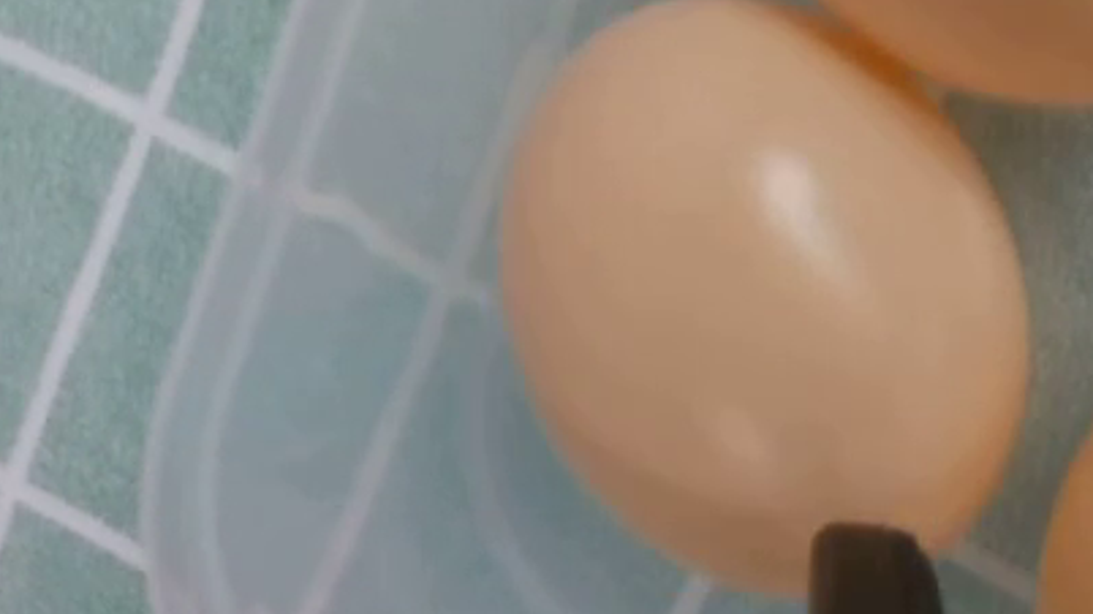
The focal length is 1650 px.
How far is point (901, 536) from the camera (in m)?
0.116
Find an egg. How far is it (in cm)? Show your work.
Location: (765, 302)
Opposite edges: (525, 367), (999, 209)
Size in the image = sqrt((999 - 525)^2 + (367 - 209)^2) = 500 px
True size ≈ 4.2 cm
Distance from the camera = focal length * true size / size in the image = 1650 * 4.2 / 500 = 13.9 cm
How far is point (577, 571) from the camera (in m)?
0.178
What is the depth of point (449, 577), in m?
0.184
